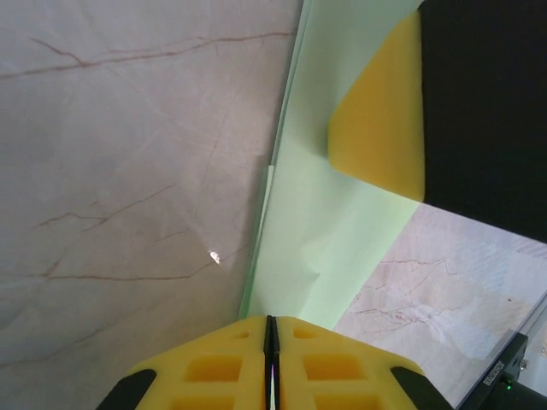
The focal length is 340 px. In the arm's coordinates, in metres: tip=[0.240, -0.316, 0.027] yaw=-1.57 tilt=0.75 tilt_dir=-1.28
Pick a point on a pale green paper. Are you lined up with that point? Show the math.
Pale green paper: pixel (331, 224)
Spot straight below the gripper: (249, 317)
Offset right in the picture: about 0.032 m
Offset up in the picture: about 0.023 m
Picture right, in the arm's axes = (cos(yaw), sin(yaw)) = (cos(-1.57), sin(-1.57)) = (0.001, -1.000)
Picture up, in the arm's axes = (-sin(yaw), cos(yaw)) = (1.000, 0.001)
Move = offset right * picture right + offset up * picture up = 0.032 * (0.001, -1.000) + 0.023 * (1.000, 0.001) = (0.023, -0.032) m
New position = tip + move = (0.240, -0.316) + (0.023, -0.032) = (0.263, -0.348) m
Distance to move = sqrt(0.023^2 + (-0.032)^2) = 0.039 m
Lined up (within 0.02 m)? 0.039 >= 0.02, so no
